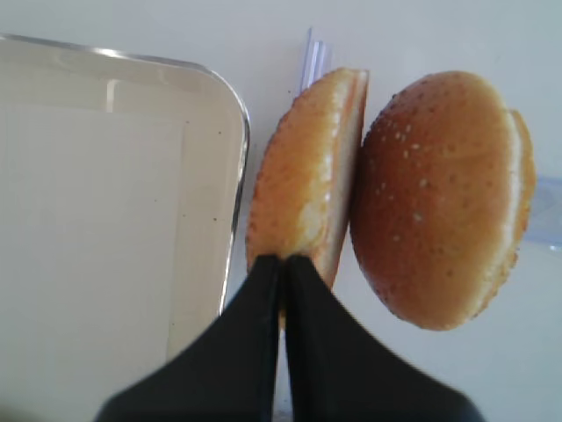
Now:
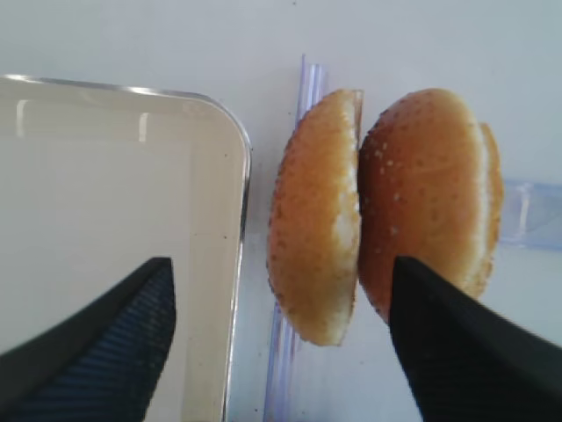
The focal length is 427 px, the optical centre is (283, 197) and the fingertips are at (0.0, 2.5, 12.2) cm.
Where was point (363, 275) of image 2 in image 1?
[373, 262]
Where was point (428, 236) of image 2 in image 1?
[457, 224]
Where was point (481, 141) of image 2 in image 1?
[514, 128]
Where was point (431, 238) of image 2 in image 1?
[460, 227]
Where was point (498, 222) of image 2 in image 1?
[527, 212]
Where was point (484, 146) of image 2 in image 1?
[517, 133]
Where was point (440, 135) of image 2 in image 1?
[473, 119]
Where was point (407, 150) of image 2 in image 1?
[435, 133]
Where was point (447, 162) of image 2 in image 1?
[481, 147]
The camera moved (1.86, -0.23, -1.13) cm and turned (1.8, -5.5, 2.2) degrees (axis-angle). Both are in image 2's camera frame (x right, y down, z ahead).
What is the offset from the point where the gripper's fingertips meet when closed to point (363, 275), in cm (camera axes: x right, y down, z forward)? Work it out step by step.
In image 1: (373, 262)
Lens distortion: small
With the camera's turn undone = (373, 262) rotated by (-1.8, 5.5, -2.2) degrees = (420, 273)
Disparity in x = 420 - 363 = 57 px
Pixels from centre = 420 - 283 = 137 px
Depth = (focal length · move right - pixels from centre · move ahead) / disparity = (427 · 1.86 - 137 · (-1.13)) / 57 = (794.22 - (-154.81)) / 57 = 949.03 / 57 = 16.6 cm
Right of the camera = (x - centre x) · depth / focal length = (363 - 283) · 16.6 / 427 = 3.1 cm
Down from the camera = (y - centre y) · depth / focal length = (275 - 197) · 16.6 / 427 = 3.0 cm
Offset = (right, down, depth) - fingertips = (3.1, 3.0, 16.6) - (0.0, 2.5, 12.2) = (3.1, 0.5, 4.4) cm
Is that point where the fingertips would close? no
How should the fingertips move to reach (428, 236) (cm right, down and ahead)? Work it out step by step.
In image 1: (457, 224)
Lens distortion: small
With the camera's turn undone = (457, 224) rotated by (-1.8, 5.5, -2.2) degrees = (509, 231)
Disparity in x = 509 - 428 = 81 px
Pixels from centre = 509 - 283 = 226 px
Depth = (focal length · move right - pixels from centre · move ahead) / disparity = (427 · 1.86 - 226 · (-1.13)) / 81 = (794.22 - (-255.38)) / 81 = 1049.6 / 81 = 13.0 cm
Right of the camera = (x - centre x) · depth / focal length = (428 - 283) · 13.0 / 427 = 4.4 cm
Down from the camera = (y - centre y) · depth / focal length = (236 - 197) · 13.0 / 427 = 1.2 cm
Offset = (right, down, depth) - fingertips = (4.4, 1.2, 13.0) - (0.0, 2.5, 12.2) = (4.4, -1.3, 0.8) cm
Is that point where the fingertips would close? maybe
